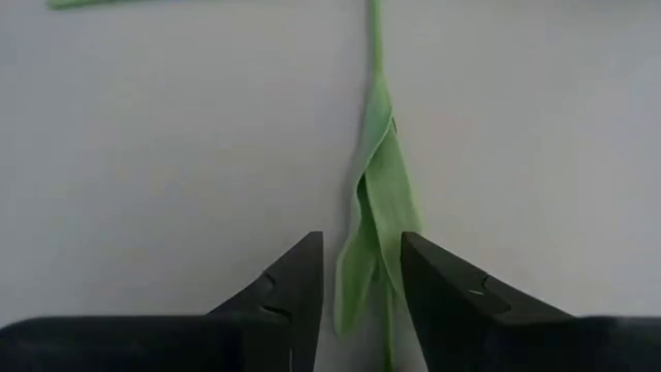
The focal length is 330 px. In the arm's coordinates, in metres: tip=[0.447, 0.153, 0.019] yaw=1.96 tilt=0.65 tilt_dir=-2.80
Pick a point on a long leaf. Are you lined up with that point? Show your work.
Long leaf: pixel (374, 223)
Going straight down, the gripper lands at: (359, 249)
Error right in the image ≈ 0.006 m
Error up in the image ≈ 0.009 m
Image right, in the arm's axes = (cos(yaw), sin(yaw)) = (cos(1.96), sin(1.96)) = (-0.379, 0.925)
Image up, in the arm's axes = (-sin(yaw), cos(yaw)) = (-0.925, -0.379)
Move = error right × image right + error up × image up = 0.006 × (-0.379, 0.925) + 0.009 × (-0.925, -0.379) = (-0.011, 0.002) m
Goal = tip + move = (0.447, 0.153) + (-0.011, 0.002) = (0.436, 0.155) m
Distance to move = √((-0.011)² + 0.002²) = 0.011 m
Lined up (within 0.02 m)? 0.011 < 0.02, so yes
